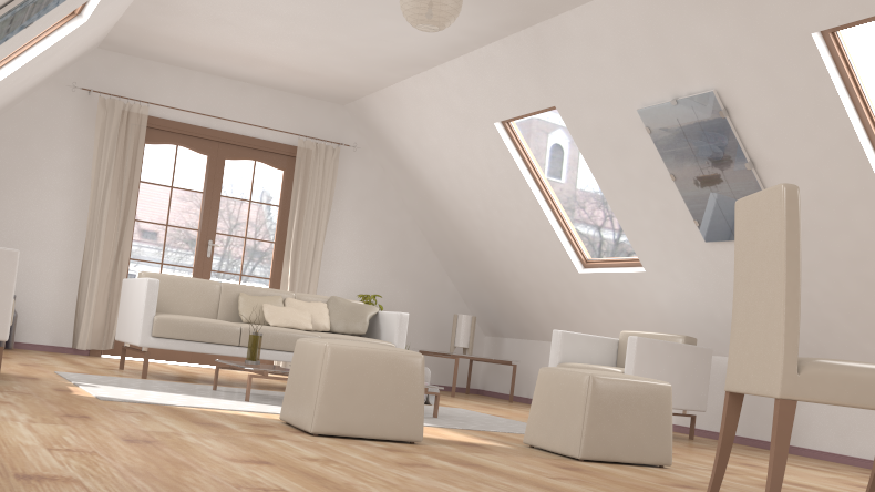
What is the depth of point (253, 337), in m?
5.599
